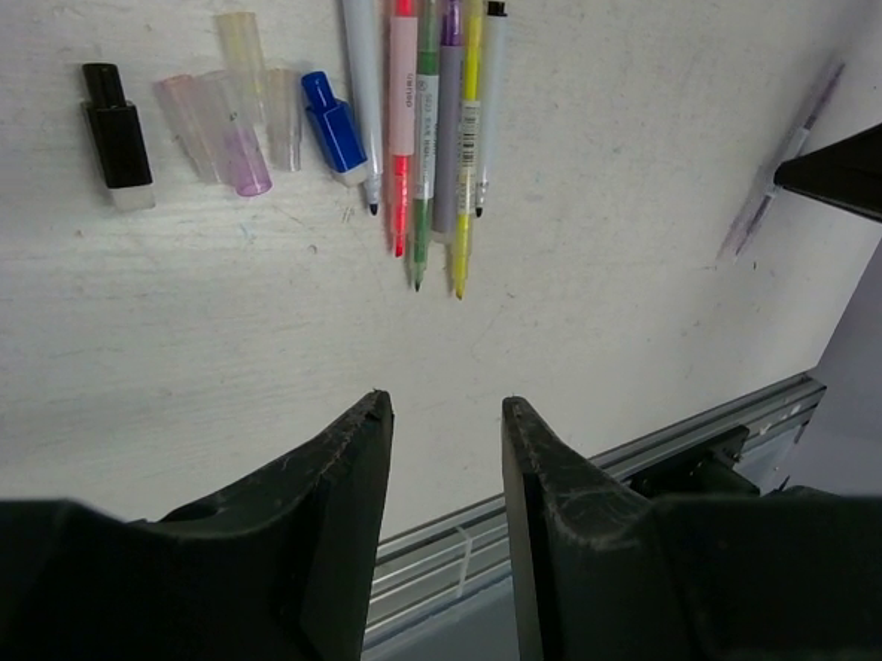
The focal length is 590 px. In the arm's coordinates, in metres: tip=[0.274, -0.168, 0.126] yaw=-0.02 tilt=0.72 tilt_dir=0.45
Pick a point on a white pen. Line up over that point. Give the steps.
White pen: pixel (362, 30)
Spot straight below the gripper: (271, 257)
Error right in the picture ~ 0.041 m
Error up in the picture ~ 0.077 m
Picture right, in the arm's axes = (cos(yaw), sin(yaw)) = (cos(-0.02), sin(-0.02)) = (1.000, -0.020)
Picture up, in the arm's axes = (-sin(yaw), cos(yaw)) = (0.020, 1.000)
Move = error right * picture right + error up * picture up = 0.041 * (1.000, -0.020) + 0.077 * (0.020, 1.000) = (0.043, 0.076) m
Goal = tip + move = (0.274, -0.168) + (0.043, 0.076) = (0.317, -0.092) m
Length of the move = sqrt(0.043**2 + 0.076**2) = 0.087 m
Lined up before the move (within 0.02 m)? 0.087 >= 0.02, so no
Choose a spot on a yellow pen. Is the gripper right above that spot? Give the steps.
Yellow pen: pixel (458, 268)
Spot straight below the gripper: (271, 257)
Error right in the picture ~ 0.084 m
Error up in the picture ~ -0.027 m
Picture right, in the arm's axes = (cos(yaw), sin(yaw)) = (cos(-0.02), sin(-0.02)) = (1.000, -0.020)
Picture up, in the arm's axes = (-sin(yaw), cos(yaw)) = (0.020, 1.000)
Move = error right * picture right + error up * picture up = 0.084 * (1.000, -0.020) + (-0.027) * (0.020, 1.000) = (0.083, -0.029) m
Goal = tip + move = (0.274, -0.168) + (0.083, -0.029) = (0.357, -0.197) m
Length of the move = sqrt(0.083**2 + (-0.029)**2) = 0.088 m
Lined up (within 0.02 m)? 0.088 >= 0.02, so no
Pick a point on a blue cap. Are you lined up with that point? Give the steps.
Blue cap: pixel (330, 113)
Spot straight below the gripper: (271, 257)
Error right in the picture ~ 0.025 m
Error up in the picture ~ 0.053 m
Picture right, in the arm's axes = (cos(yaw), sin(yaw)) = (cos(-0.02), sin(-0.02)) = (1.000, -0.020)
Picture up, in the arm's axes = (-sin(yaw), cos(yaw)) = (0.020, 1.000)
Move = error right * picture right + error up * picture up = 0.025 * (1.000, -0.020) + 0.053 * (0.020, 1.000) = (0.026, 0.052) m
Goal = tip + move = (0.274, -0.168) + (0.026, 0.052) = (0.300, -0.116) m
Length of the move = sqrt(0.026**2 + 0.052**2) = 0.058 m
Lined up (within 0.02 m)? 0.058 >= 0.02, so no
